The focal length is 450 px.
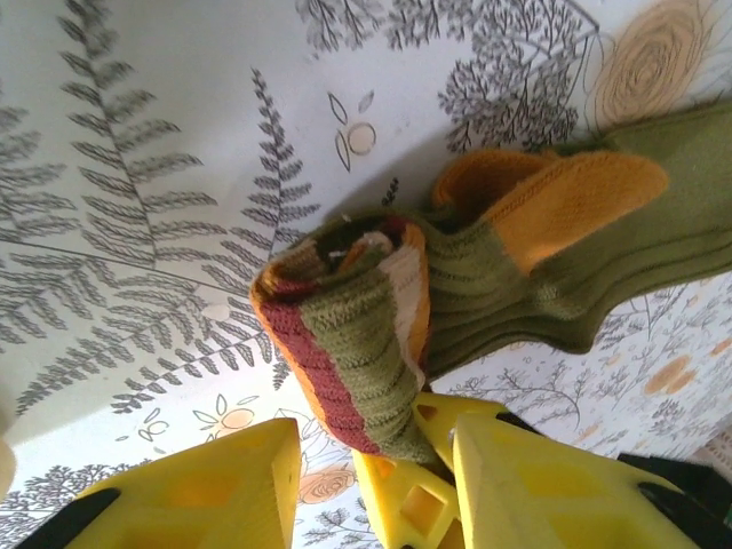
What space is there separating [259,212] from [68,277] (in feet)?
0.141

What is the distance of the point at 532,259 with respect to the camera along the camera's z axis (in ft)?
0.395

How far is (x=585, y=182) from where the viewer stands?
111 mm

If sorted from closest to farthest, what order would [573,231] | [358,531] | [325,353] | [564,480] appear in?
[564,480]
[325,353]
[573,231]
[358,531]

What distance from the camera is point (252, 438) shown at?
0.266 feet

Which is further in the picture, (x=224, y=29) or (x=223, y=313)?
(x=223, y=313)

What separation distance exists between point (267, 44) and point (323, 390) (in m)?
0.076

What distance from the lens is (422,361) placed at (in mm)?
131

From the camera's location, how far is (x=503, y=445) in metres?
0.076

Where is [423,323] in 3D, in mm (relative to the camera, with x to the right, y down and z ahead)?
(14, 13, 117)

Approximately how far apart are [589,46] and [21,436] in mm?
180

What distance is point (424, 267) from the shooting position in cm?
10.5

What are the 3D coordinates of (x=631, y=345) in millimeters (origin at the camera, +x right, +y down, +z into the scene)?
(151, 41, 254)

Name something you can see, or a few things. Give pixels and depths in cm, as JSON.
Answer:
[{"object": "olive sock", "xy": [641, 229], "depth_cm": 15.8}]

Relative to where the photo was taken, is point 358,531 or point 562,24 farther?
point 358,531

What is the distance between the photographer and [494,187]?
0.392 feet

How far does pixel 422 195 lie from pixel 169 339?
0.078 metres

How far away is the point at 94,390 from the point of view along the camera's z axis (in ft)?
0.383
